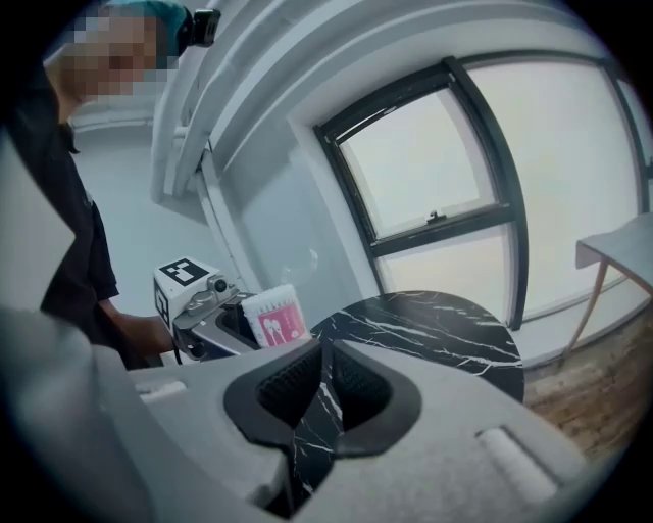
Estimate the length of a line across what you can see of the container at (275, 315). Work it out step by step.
Actual size: about 4.6 cm
Opposite edges: (249, 325), (300, 309)
Size in pixels = sqrt((300 - 249)^2 + (325 - 309)^2) = 53 px
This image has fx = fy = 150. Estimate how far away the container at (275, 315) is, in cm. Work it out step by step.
Distance from the camera = focal length * actual size / size in pixels = 150 * 4.6 / 53 = 13.0 cm
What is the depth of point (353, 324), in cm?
63.6
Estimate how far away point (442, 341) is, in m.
0.362
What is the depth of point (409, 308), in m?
0.567
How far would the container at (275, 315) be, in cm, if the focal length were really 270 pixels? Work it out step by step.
Distance from the camera = focal length * actual size / size in pixels = 270 * 4.6 / 53 = 23.4 cm
